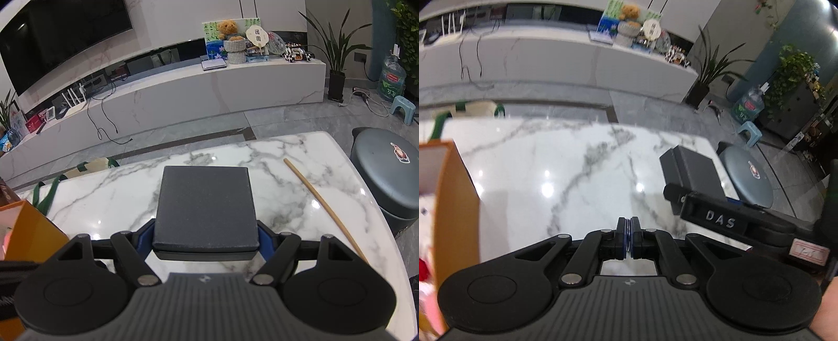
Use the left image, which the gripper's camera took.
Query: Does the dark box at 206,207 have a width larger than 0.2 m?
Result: no
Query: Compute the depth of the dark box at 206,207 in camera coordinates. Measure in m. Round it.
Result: 0.13 m
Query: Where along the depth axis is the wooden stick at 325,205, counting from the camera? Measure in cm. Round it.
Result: 24 cm
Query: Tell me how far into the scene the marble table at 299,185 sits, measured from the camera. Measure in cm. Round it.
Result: 28 cm
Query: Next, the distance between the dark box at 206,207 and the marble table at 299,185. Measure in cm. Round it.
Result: 21 cm
